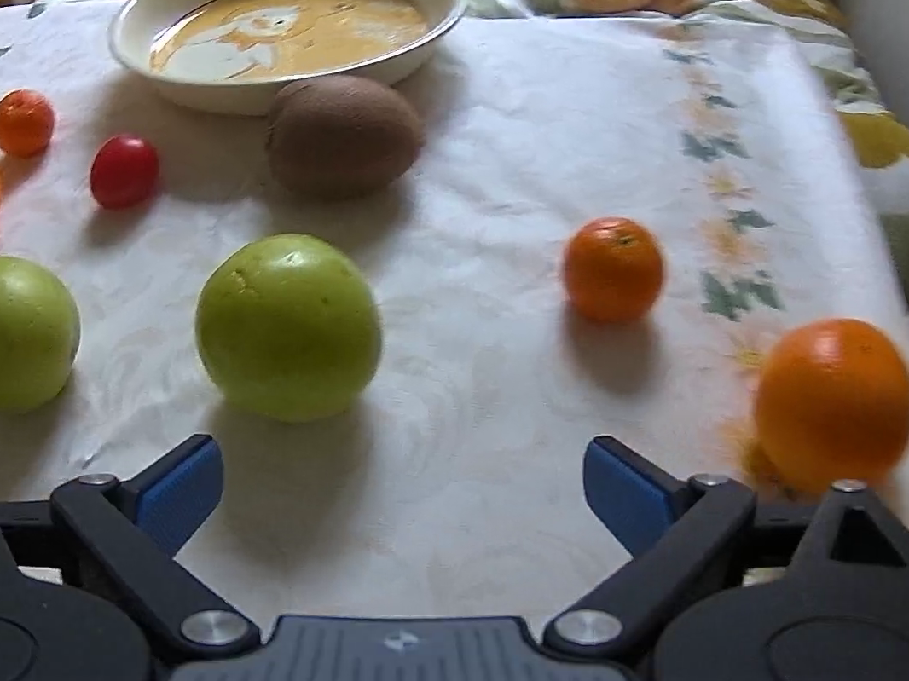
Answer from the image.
With respect to the image's vertical axis, is the brown kiwi displaced down or up from the large blemished apple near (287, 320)? -> up
Based on the image, is the brown kiwi less than 0.15 m across? -> yes
is the large blemished apple narrow enough for a gripper opening of 0.11 m? -> yes
Does the large blemished apple have to move left or right to be centred horizontally in the picture? -> right
